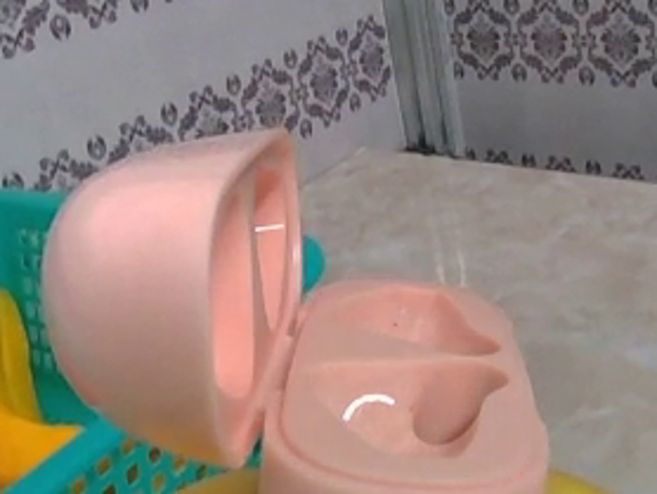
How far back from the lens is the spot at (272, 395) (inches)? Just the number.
2.8

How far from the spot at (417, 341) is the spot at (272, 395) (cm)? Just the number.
1.9

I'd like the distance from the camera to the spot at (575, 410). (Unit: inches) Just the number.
16.5

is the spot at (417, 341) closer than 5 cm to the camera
no

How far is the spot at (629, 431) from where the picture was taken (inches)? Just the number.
15.8

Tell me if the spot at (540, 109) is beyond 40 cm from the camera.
yes

